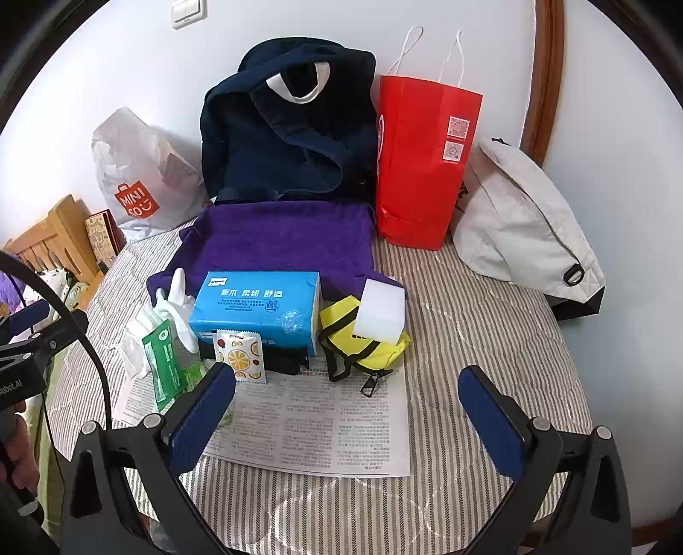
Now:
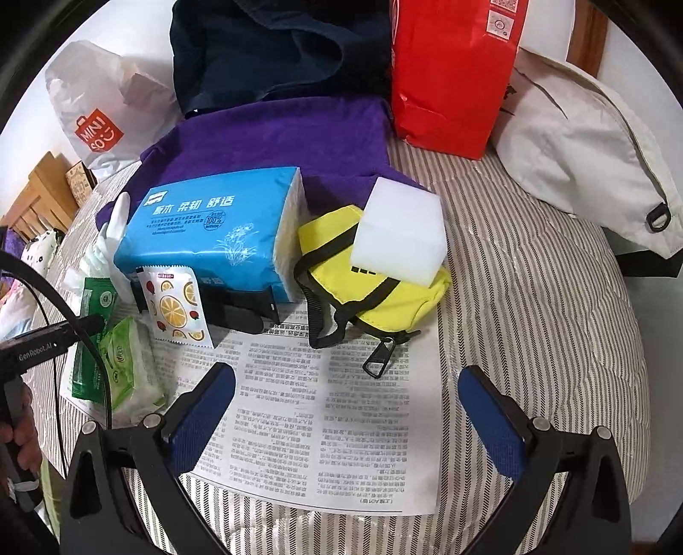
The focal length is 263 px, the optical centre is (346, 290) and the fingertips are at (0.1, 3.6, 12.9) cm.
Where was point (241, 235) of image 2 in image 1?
[292, 316]
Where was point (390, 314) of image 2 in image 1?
[375, 359]
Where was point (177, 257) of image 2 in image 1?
[248, 326]
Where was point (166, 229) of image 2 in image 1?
[236, 307]
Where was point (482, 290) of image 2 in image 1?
[433, 345]
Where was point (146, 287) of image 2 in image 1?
[217, 342]
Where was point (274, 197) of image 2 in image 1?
[307, 293]
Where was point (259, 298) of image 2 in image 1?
[298, 353]
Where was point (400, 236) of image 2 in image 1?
[379, 318]
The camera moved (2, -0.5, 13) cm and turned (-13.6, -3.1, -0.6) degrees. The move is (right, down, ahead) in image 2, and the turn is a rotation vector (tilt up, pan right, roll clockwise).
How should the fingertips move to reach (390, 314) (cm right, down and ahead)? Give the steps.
In image 1: (375, 359)
Lens distortion: too large to triangulate
Depth by eye ~ 15.3 cm
Right of the camera = (x - centre x) * depth / focal length = (390 - 346) * 15.3 / 263 = 2.6 cm
Down from the camera = (y - centre y) * depth / focal length = (314 - 290) * 15.3 / 263 = 1.4 cm
Offset = (right, down, depth) - fingertips = (2.6, 1.4, 15.3) - (0.1, 3.6, 12.9) = (2.5, -2.2, 2.4) cm
Between the fingers? no
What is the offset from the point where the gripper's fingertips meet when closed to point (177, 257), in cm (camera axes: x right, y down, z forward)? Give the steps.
In image 1: (248, 326)
Lens distortion: too large to triangulate
Depth by eye ~ 14.6 cm
Right of the camera ~ -11.1 cm
Down from the camera ~ -2.2 cm
Offset = (right, down, depth) - fingertips = (-11.1, -2.2, 14.6) - (0.1, 3.6, 12.9) = (-11.2, -5.8, 1.7) cm
Between the fingers? no
